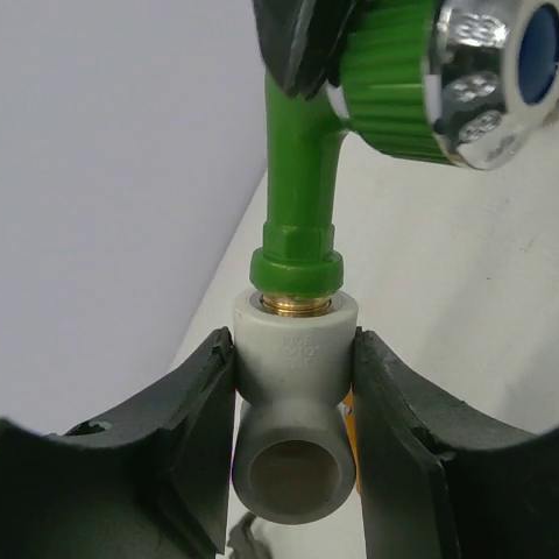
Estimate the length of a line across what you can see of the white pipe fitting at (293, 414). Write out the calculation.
Actual span ~ 5.4 cm
Edge pixels: (292, 523), (295, 317)
Span in pixels = sqrt((295 - 292)**2 + (523 - 317)**2) = 206 px
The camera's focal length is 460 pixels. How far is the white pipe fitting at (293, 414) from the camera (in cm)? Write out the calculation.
Depth = focal length * actual span / span in pixels = 460 * 5.4 / 206 = 12.1 cm
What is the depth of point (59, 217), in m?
0.558
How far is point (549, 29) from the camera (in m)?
0.071
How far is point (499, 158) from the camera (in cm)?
8.1
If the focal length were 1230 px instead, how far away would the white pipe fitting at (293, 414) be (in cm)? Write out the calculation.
Depth = focal length * actual span / span in pixels = 1230 * 5.4 / 206 = 32.2 cm
